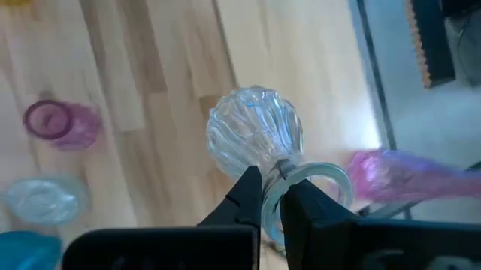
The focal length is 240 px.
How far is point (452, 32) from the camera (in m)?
2.199
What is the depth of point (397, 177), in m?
0.275
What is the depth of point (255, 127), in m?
0.126
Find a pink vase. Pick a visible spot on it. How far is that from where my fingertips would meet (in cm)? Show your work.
Where the fingertips would meet: at (268, 176), depth ≈ 10.9 cm
Pink vase: at (62, 123), depth ≈ 22.8 cm
Ahead = object depth − fingertip depth = 22.8 − 10.9 = 11.9 cm
Right of the fingertips ≈ -18.3 cm
Down from the fingertips ≈ -3.0 cm
Straight-line distance = √(ahead² + right² + down²) = √(11.9² + (-18.3)² + (-3.0)²) = 22.0 cm
